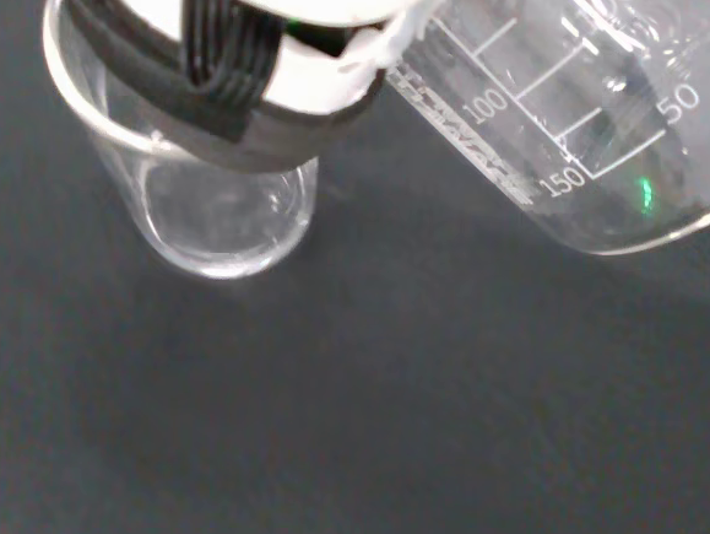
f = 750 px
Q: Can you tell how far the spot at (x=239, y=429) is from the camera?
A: 25 cm
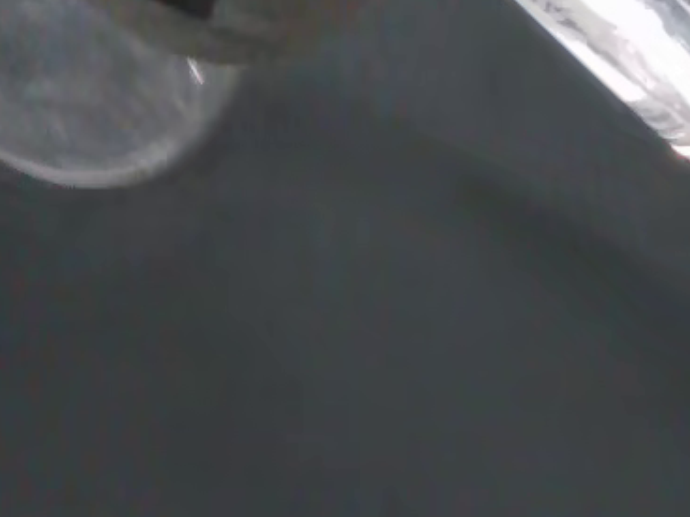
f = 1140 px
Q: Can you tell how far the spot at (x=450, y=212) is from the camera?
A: 28 cm
